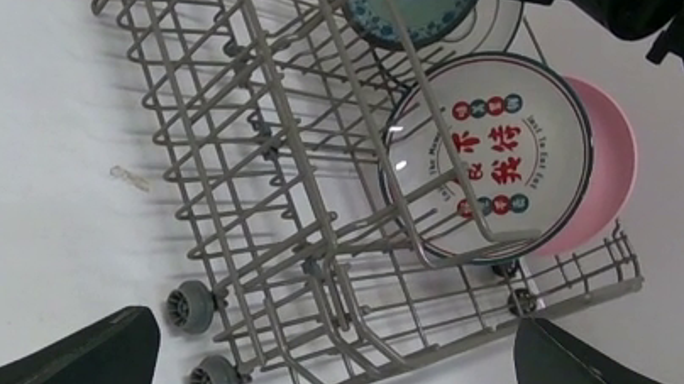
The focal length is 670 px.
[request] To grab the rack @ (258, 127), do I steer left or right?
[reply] Left
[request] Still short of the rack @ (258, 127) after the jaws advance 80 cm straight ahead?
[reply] No
